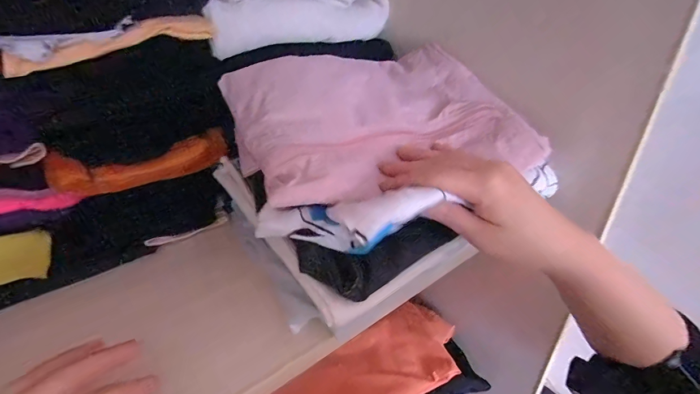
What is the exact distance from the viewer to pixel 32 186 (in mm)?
337

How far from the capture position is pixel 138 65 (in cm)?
34.6

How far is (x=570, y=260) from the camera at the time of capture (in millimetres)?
271

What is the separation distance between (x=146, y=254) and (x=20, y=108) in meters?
0.180

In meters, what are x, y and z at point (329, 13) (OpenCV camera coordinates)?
(-0.027, -0.244, 0.466)

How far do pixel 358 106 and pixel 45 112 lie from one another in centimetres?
29.0

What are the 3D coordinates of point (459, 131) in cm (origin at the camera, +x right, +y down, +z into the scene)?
(11.8, -7.1, 37.6)

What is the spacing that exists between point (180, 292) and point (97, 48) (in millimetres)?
261

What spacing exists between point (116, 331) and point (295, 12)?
16.20 inches

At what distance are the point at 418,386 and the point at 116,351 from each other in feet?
1.266

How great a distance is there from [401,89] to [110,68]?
30.2 cm

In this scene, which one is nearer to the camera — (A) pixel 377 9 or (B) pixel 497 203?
(B) pixel 497 203

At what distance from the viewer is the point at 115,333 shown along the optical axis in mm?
344

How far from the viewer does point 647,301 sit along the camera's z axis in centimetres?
28.2

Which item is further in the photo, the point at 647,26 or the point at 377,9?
the point at 377,9

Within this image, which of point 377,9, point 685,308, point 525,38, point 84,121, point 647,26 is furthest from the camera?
point 685,308

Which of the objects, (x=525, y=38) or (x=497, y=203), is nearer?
(x=497, y=203)

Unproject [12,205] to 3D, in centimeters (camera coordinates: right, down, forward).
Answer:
(-31.1, 0.8, 32.2)

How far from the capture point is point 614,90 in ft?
1.590

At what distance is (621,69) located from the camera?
1.485 ft

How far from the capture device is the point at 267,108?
335 mm

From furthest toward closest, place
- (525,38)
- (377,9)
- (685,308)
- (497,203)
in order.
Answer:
1. (685,308)
2. (525,38)
3. (377,9)
4. (497,203)

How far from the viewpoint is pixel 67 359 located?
209mm
